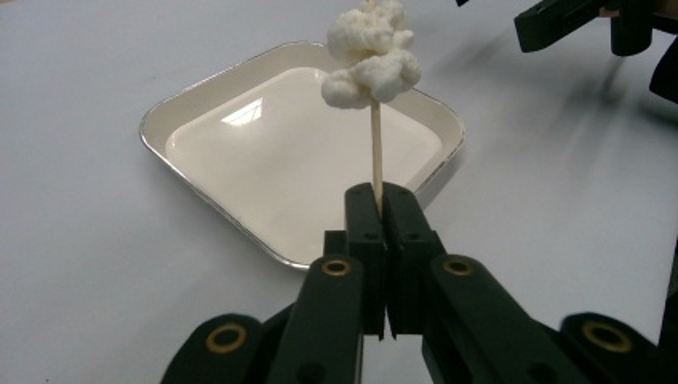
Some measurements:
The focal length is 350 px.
### Determine whether pixel column 410, row 271 or pixel column 608, row 130 is closer to the camera.
pixel column 410, row 271

### Determine whether pixel column 586, row 103 or pixel column 522, row 290 is closer to the camera.
pixel column 522, row 290

### Determine whether pixel column 51, row 20 or pixel column 627, row 250 is closer to the camera.
pixel column 627, row 250

### Camera distance of pixel column 218, row 53? [inches] Digits only.
10.9

### What's the straight distance from pixel column 218, row 53 over to pixel column 410, row 271? [inches] Digits only.
10.4

